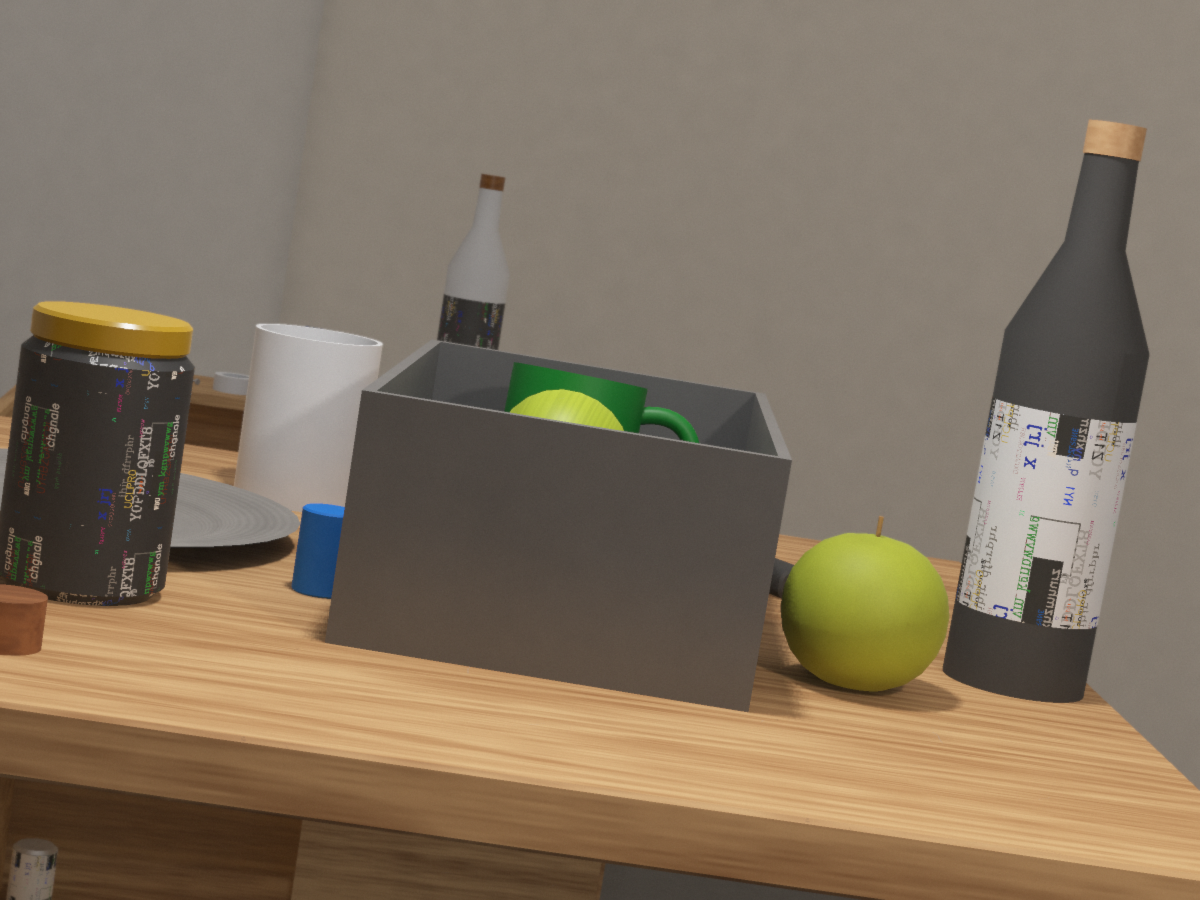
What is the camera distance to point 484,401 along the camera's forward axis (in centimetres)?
131.9

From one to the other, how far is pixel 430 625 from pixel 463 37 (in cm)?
380.9

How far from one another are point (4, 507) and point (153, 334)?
110mm

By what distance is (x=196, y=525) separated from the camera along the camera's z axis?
1248 mm

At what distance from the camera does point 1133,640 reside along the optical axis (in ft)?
12.36

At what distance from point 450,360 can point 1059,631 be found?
15.43 inches

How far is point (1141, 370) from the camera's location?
1.16 metres

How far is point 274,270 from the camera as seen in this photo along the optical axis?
503.2cm

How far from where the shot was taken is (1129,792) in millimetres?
1002

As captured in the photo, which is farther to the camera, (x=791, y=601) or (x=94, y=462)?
(x=791, y=601)

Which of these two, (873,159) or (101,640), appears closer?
(101,640)

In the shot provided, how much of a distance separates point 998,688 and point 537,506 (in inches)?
11.43

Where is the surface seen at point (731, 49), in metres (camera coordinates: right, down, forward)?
(0.253, -0.770, 4.284)

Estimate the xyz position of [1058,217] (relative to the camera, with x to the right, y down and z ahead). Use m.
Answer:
(0.792, -0.402, 3.852)

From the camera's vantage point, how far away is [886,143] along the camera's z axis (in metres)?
4.07

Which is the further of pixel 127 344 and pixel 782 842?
pixel 127 344

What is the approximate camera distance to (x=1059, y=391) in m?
1.14
